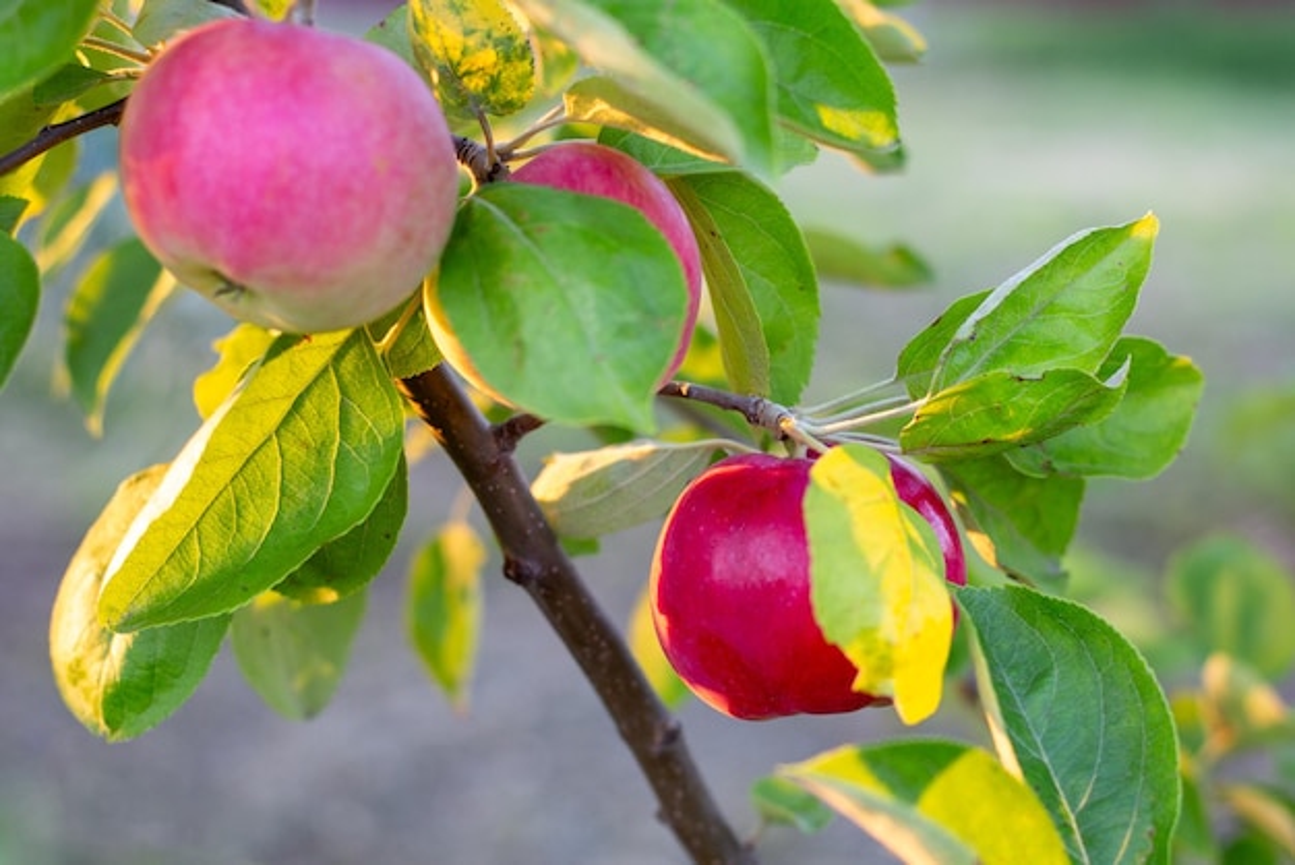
[request] How wide do my fingers need to spread to hold the green leaf seen at column 261, row 485?
[reply] 1.5 in, roughly.
[request] Measure the green leaf seen at column 261, row 485 for me, longest side.
[reply] I make the green leaf seen at column 261, row 485 about 3.4 in.
[request] To grasp the ripe apple seen at column 290, row 172, what opening width is needed?
[reply] Around 2.8 in, I'd say.
[request] Any idea how far the yellowing leaf seen at column 878, row 580 is from the ripe apple seen at column 290, row 172?
[reply] Close to 5.8 in.
[request] I'd like the real length of the yellowing leaf seen at column 878, row 580, please.
[reply] Roughly 2.3 in.
